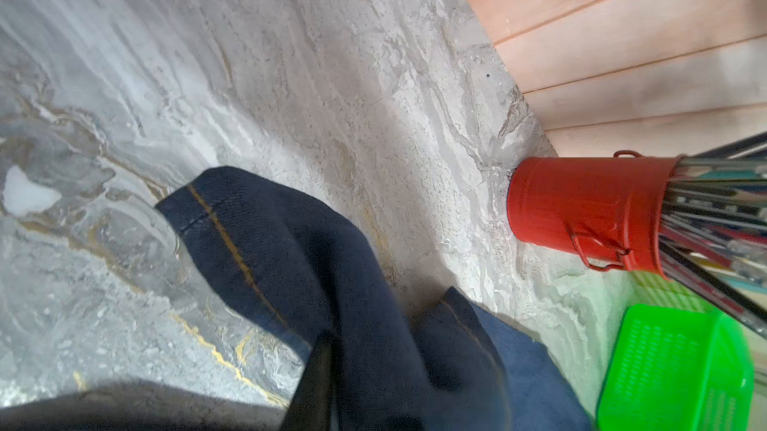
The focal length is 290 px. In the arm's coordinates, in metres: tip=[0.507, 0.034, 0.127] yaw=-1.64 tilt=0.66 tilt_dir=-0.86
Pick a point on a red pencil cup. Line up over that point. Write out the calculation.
Red pencil cup: at (582, 204)
Where the gripper would land: (264, 260)
Gap right in the image: about 0.252 m
Gap up in the image: about 0.028 m
Image right, in the arm's axes = (cos(yaw), sin(yaw)) = (cos(-1.64), sin(-1.64)) = (-0.069, -0.998)
Image up, in the arm's axes = (-sin(yaw), cos(yaw)) = (0.998, -0.069)
Move = gap right * image right + gap up * image up = 0.252 * (-0.069, -0.998) + 0.028 * (0.998, -0.069) = (0.011, -0.253) m
New position = tip + move = (0.507, 0.034) + (0.011, -0.253) = (0.518, -0.219) m
Distance to move = sqrt(0.011^2 + (-0.253)^2) = 0.253 m
Lined up before moving (within 0.02 m)? 0.253 >= 0.02, so no
